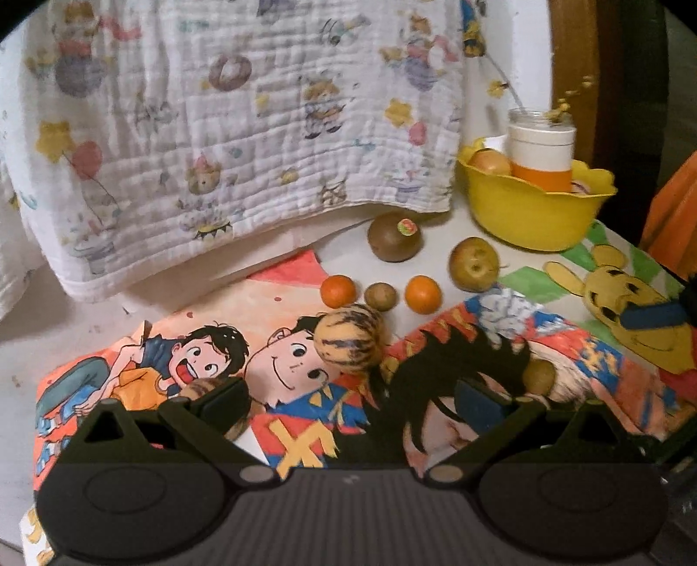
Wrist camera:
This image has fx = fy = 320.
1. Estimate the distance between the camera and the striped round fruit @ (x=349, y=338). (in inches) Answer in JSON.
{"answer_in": 8.6}
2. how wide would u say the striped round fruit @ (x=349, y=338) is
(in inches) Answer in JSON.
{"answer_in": 2.0}
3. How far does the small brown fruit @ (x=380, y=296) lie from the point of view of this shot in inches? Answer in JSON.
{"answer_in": 11.5}
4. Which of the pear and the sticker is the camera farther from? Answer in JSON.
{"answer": "sticker"}
